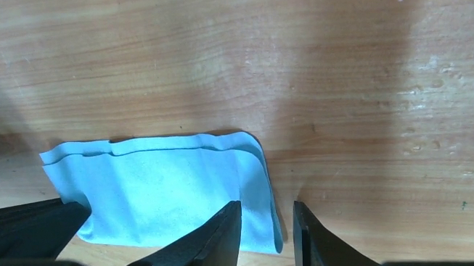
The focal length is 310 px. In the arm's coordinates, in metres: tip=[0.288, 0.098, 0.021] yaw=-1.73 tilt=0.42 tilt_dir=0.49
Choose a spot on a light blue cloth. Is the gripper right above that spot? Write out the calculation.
Light blue cloth: pixel (154, 183)
Going straight down, the gripper lands at: (267, 206)
Offset right in the picture ≈ -0.062 m
Offset up in the picture ≈ 0.002 m
Picture right, in the arm's axes = (cos(yaw), sin(yaw)) = (cos(-1.73), sin(-1.73)) = (-0.159, -0.987)
Picture up, in the arm's axes = (-sin(yaw), cos(yaw)) = (0.987, -0.159)
Move = offset right × picture right + offset up × picture up = -0.062 × (-0.159, -0.987) + 0.002 × (0.987, -0.159) = (0.012, 0.061) m
New position = tip + move = (0.288, 0.098) + (0.012, 0.061) = (0.300, 0.159) m
Distance to move = √(0.012² + 0.061²) = 0.062 m
Lined up (within 0.02 m)? 0.062 ≥ 0.02, so no
